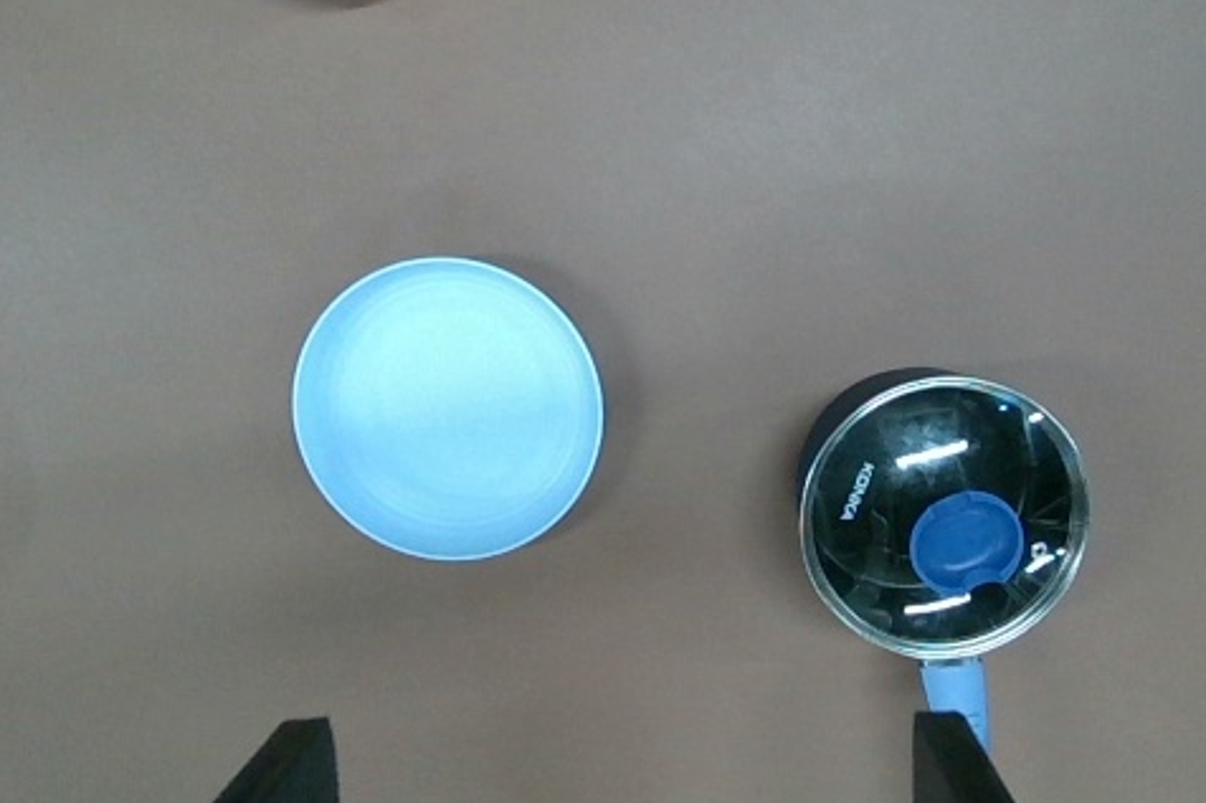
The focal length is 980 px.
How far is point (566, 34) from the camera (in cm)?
61.9
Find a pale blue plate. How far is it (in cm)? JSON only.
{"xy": [447, 409], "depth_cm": 65.4}
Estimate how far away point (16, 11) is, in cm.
61.9
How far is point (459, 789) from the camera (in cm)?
69.1
